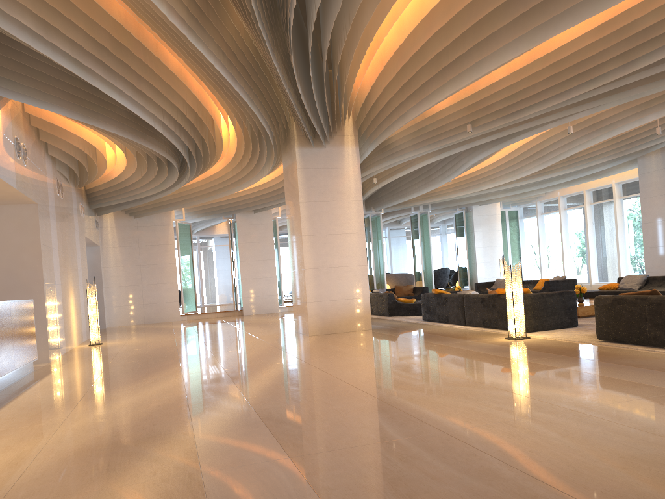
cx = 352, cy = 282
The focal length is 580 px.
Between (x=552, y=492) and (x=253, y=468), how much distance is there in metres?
1.58

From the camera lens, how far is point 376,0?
19.7ft

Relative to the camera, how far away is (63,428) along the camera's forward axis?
4548mm

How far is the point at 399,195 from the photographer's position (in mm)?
19341

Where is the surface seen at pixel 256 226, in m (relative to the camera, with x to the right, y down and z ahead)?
(-3.35, -1.96, 20.03)

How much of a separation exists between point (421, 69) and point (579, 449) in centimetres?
629

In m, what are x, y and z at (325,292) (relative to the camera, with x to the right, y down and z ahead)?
(-0.50, 0.17, 10.85)

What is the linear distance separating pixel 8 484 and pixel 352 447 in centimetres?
196

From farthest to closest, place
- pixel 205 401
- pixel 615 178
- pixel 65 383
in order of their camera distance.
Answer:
pixel 615 178 → pixel 65 383 → pixel 205 401

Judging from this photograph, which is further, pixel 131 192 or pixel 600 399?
pixel 131 192

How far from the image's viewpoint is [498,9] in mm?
6378

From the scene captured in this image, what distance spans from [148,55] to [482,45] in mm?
4130

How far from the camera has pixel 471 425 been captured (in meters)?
3.78

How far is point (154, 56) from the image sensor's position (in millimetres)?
7363

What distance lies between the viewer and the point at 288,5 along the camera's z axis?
5.39 metres

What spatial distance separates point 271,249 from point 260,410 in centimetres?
1579

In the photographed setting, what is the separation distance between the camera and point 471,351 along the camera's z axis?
23.7 ft

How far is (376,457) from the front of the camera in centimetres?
326

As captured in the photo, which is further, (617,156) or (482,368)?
(617,156)

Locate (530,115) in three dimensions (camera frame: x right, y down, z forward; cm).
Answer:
(300, -283, 973)

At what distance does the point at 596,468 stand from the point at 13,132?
28.2ft

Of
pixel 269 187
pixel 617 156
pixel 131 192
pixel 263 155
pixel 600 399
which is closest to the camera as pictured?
pixel 600 399

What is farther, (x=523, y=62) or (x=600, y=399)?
(x=523, y=62)
